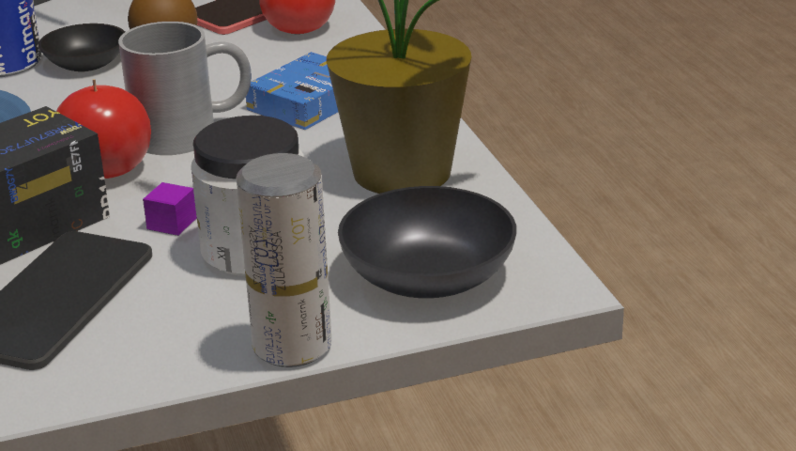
The breadth of the can located at x=285, y=258 is about 0.051 m.
The longest visible dimension of the can located at x=285, y=258 is 0.140 m.
The box located at x=295, y=92 appears at a camera distance of 1.239 m.
In this image, the depth of the bowl located at x=427, y=240 is roughly 1.053 m.
The camera is separated from the can located at x=285, y=258 by 0.884 m.
